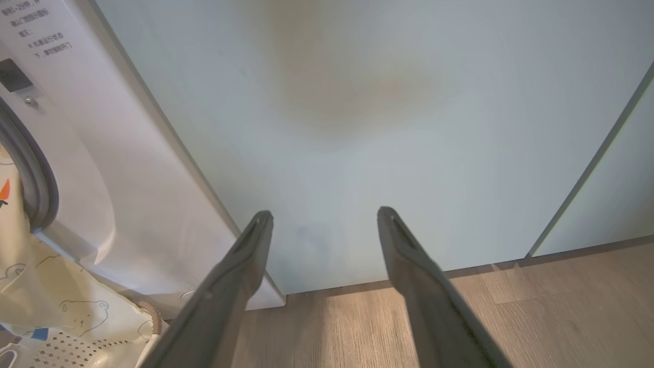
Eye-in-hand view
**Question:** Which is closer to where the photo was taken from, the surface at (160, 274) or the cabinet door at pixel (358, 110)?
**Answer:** the cabinet door at pixel (358, 110)

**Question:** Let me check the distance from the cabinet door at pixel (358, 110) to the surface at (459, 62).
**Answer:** 8.1 cm

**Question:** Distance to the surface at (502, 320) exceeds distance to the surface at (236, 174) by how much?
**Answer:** 19.7 cm

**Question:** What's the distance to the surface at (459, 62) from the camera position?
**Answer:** 18.5 cm

